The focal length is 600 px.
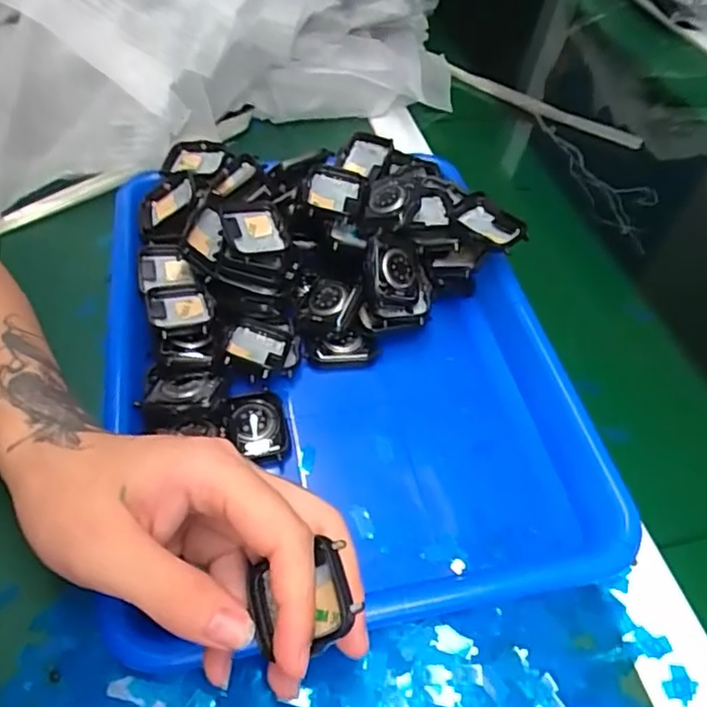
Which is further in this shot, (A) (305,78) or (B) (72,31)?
(A) (305,78)

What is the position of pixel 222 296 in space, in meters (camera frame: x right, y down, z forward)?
(-0.080, -0.035, 0.370)

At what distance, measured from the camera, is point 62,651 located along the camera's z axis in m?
0.266

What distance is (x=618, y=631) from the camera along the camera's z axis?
0.938 feet

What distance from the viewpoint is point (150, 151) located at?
453mm

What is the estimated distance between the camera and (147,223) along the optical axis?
1.341ft

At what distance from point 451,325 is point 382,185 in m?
0.102

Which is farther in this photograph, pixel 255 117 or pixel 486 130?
pixel 486 130

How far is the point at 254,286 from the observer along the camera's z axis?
1.228 ft

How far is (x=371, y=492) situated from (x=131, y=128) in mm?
311

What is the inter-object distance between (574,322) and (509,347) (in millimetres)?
511

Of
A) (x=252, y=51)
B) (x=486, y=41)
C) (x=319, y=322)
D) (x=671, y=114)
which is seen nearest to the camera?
(x=319, y=322)

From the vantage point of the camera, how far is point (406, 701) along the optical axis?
10.20 inches

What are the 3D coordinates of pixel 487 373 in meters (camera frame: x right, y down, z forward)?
(0.081, 0.012, 0.368)

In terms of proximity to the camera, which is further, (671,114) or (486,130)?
(671,114)

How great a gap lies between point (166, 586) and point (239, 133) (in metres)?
0.417

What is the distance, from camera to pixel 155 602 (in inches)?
8.00

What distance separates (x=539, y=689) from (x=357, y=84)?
1.537 ft

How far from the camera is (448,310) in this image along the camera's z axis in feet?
1.330

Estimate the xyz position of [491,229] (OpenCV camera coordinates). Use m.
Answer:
(0.090, -0.081, 0.396)

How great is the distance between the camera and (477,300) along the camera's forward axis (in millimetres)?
401

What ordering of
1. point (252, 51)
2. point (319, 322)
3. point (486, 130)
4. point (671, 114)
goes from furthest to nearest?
point (671, 114), point (486, 130), point (252, 51), point (319, 322)

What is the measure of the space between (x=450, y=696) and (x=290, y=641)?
0.103 metres
